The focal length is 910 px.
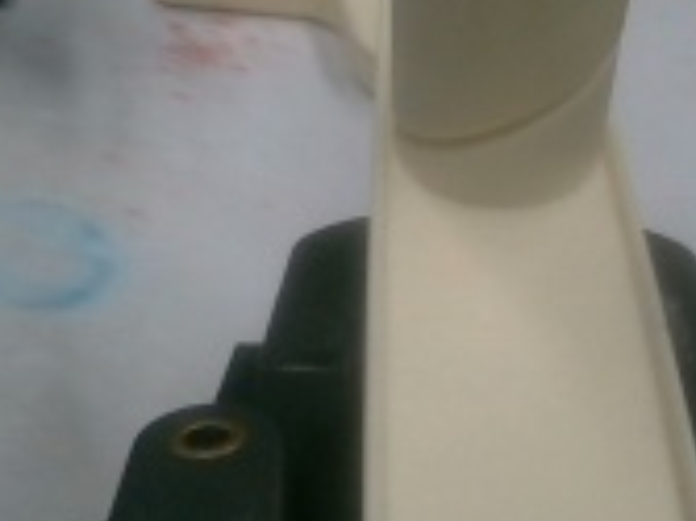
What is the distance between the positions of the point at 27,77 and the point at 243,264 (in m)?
0.118

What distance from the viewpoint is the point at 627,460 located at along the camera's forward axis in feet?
0.244

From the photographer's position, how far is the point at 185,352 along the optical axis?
0.811ft

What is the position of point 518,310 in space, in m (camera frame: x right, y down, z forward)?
(0.016, 0.005, 0.086)

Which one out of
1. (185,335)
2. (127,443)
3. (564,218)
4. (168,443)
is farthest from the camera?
(185,335)

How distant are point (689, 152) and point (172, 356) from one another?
24.5cm

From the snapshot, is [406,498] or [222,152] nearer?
[406,498]

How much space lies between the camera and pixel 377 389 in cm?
8.1

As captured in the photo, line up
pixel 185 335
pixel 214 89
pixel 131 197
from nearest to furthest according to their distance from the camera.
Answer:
pixel 185 335 → pixel 131 197 → pixel 214 89

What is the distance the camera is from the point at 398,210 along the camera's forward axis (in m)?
0.095

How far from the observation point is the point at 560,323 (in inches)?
3.33

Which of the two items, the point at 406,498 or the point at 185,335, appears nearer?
the point at 406,498

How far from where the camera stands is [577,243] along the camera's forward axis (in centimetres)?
9.1

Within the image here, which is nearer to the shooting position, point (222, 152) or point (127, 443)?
point (127, 443)

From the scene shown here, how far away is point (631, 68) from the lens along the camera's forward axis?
16.77 inches

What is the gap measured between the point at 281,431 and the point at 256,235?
0.688ft

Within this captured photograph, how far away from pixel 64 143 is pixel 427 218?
0.235m

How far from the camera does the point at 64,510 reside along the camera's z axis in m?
0.206

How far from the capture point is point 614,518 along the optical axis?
7.1 cm

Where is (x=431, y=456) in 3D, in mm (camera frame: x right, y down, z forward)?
(7, 17, 76)

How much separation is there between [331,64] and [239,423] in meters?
0.313

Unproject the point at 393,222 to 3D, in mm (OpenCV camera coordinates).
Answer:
(5, -4, 94)
